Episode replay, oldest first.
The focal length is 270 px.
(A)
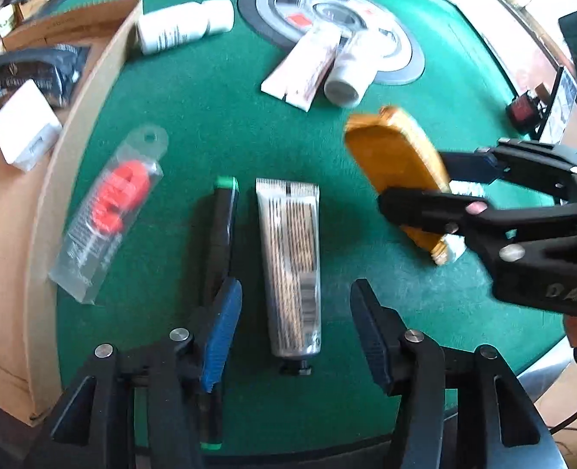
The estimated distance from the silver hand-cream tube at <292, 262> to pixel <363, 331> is 47 mm.
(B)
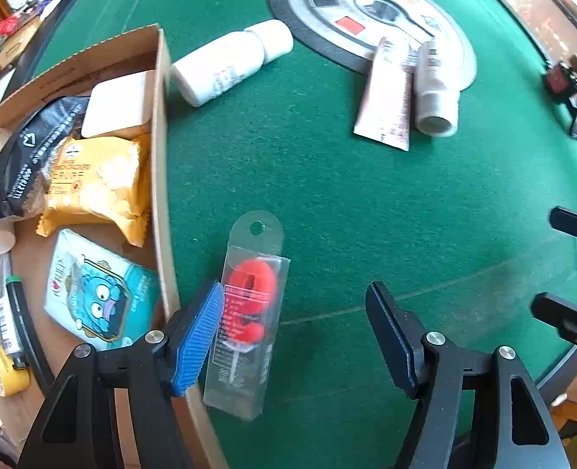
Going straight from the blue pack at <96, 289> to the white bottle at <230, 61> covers 146 mm.
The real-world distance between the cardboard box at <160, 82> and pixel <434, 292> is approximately 203 mm.
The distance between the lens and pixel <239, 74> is 137 mm.
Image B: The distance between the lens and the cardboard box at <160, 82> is 123 mm.
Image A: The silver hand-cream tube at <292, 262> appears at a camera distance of 124 mm.
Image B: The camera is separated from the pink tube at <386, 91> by 152 mm.
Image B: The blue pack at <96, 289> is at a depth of 104 mm.
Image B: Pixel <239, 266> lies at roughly 124 mm from the camera.
